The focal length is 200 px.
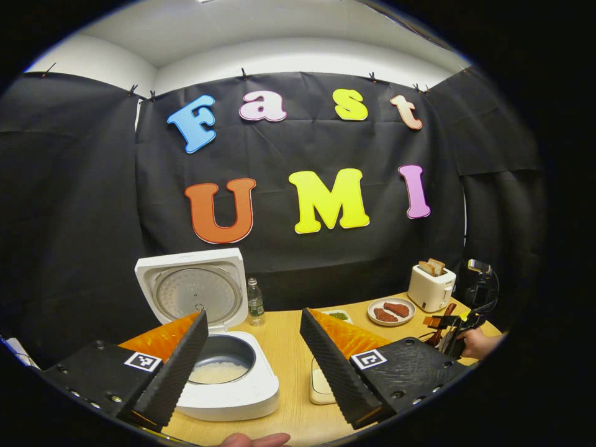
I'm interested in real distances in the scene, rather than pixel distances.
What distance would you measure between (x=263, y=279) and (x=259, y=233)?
0.225 meters

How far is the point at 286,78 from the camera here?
83.1cm

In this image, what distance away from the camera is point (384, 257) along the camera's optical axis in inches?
33.83

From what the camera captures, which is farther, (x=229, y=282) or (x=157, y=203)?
(x=157, y=203)

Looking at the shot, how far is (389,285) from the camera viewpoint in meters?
0.867

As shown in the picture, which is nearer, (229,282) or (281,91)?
(229,282)

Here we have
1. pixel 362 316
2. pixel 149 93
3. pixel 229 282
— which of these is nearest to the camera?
pixel 229 282

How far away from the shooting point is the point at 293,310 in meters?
0.821

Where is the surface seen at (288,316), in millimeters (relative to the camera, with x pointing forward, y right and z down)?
(696, -22, 409)

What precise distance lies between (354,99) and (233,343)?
4.215 feet

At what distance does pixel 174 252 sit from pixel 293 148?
2.500 ft

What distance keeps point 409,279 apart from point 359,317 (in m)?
0.420

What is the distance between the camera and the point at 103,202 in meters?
0.507

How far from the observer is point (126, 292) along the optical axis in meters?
0.550

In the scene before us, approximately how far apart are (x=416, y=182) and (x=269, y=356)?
3.341 feet

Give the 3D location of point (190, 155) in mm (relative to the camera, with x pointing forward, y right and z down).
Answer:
(771, -481, -367)

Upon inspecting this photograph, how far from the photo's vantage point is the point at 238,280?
1.258ft

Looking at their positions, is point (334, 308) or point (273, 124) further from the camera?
point (273, 124)

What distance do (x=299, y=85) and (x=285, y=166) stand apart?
583mm

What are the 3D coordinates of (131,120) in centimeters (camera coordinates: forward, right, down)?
(61.7, -82.6, -64.1)

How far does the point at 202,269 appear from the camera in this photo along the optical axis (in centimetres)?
34.4

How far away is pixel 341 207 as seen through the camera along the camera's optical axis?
852 millimetres

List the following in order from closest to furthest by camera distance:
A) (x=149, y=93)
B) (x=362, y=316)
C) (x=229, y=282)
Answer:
(x=229, y=282) → (x=362, y=316) → (x=149, y=93)
